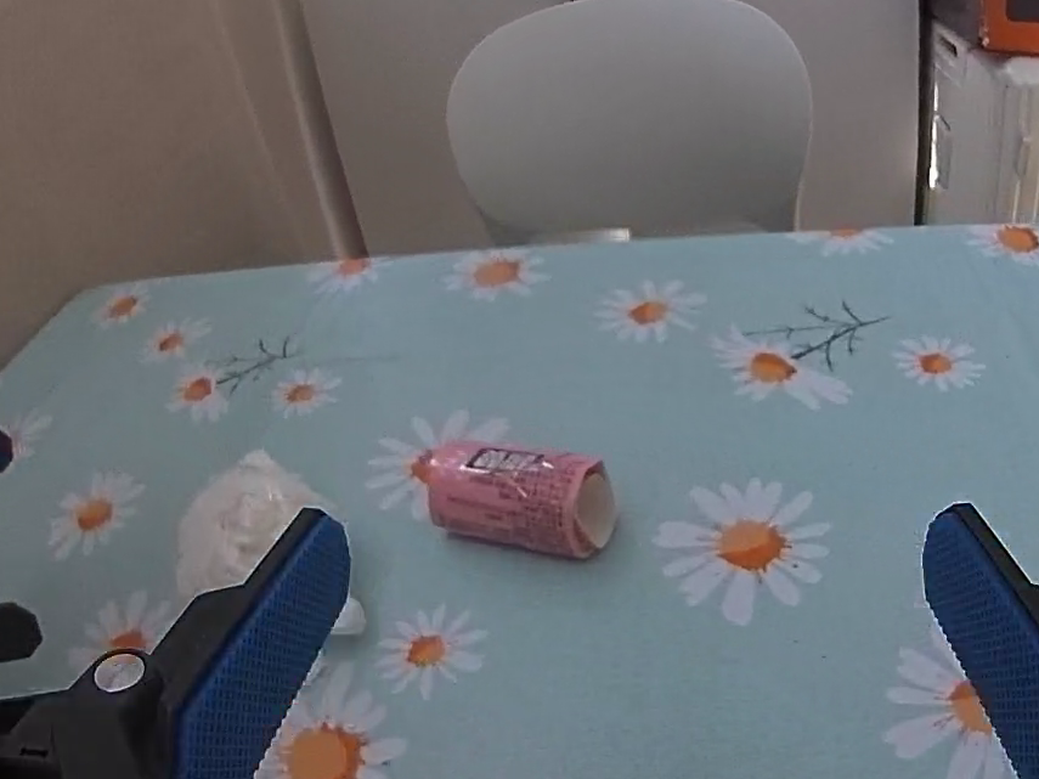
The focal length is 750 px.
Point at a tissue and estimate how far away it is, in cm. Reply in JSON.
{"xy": [242, 528], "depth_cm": 21.6}
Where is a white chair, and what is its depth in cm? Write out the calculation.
Pixel: (631, 133)
Edges: (446, 120), (812, 109)
Size in pixels = √((812 - 446)² + (120 - 109)²) = 366 px
Real size ≈ 40.3 cm
Depth = focal length · real size / size in pixels = 750 · 40.3 / 366 = 82.6 cm
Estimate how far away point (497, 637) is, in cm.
23.1
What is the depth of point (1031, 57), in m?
0.81
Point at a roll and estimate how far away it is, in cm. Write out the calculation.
Pixel: (518, 491)
Edges: (424, 487), (616, 512)
Size in pixels = √((616 - 424)² + (512 - 487)²) = 194 px
Real size ≈ 7.0 cm
Depth = focal length · real size / size in pixels = 750 · 7.0 / 194 = 27.1 cm
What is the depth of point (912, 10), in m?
1.04
